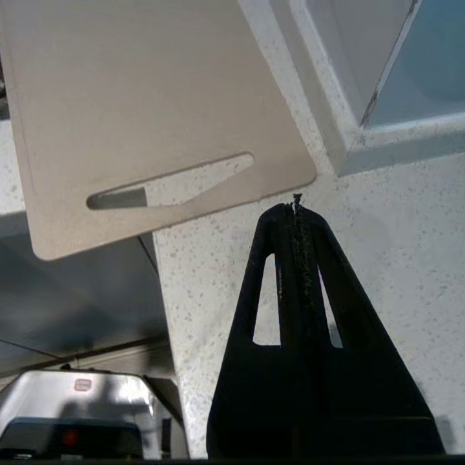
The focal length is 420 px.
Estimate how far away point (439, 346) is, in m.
0.32
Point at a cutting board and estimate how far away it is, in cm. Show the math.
Pixel: (142, 89)
Endpoints: (13, 131), (276, 85)
Span in the image = sqrt((276 - 13)^2 + (131 - 85)^2) = 267 px
Physical span ≈ 24.6 cm
Depth = focal length * physical span / span in the image = 420 * 24.6 / 267 = 38.7 cm
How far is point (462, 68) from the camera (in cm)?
29.6
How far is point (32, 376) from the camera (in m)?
0.87
